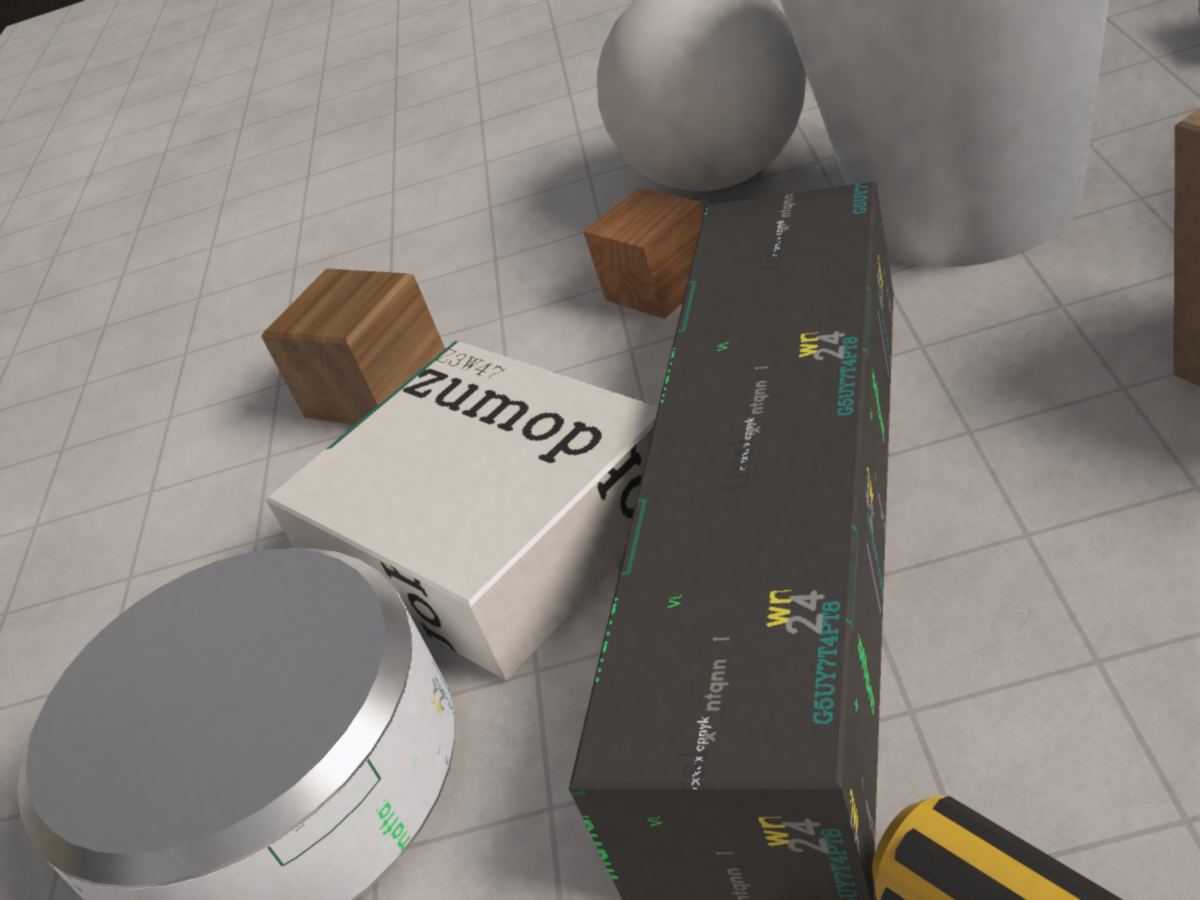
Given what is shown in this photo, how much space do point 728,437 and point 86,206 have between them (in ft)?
1.316

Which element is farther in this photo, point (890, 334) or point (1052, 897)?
point (890, 334)

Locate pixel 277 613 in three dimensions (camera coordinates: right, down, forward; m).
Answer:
(-0.068, 0.035, 0.276)

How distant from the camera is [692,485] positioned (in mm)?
267

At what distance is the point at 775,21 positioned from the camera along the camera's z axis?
39.4 cm

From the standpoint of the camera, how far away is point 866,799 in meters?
0.230

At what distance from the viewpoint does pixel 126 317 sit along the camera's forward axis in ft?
1.570

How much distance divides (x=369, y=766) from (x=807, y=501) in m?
0.098

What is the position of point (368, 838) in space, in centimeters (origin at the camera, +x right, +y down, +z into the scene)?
(-4.4, 7.4, 25.0)

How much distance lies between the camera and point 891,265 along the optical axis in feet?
1.221

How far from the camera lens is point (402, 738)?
0.832 ft

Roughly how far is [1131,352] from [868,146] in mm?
86

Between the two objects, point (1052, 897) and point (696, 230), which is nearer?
point (1052, 897)

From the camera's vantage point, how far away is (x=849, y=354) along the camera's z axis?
11.26 inches

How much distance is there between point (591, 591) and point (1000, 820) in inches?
4.23

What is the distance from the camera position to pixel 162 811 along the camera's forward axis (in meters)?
0.242

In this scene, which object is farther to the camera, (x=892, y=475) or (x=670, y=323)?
(x=670, y=323)
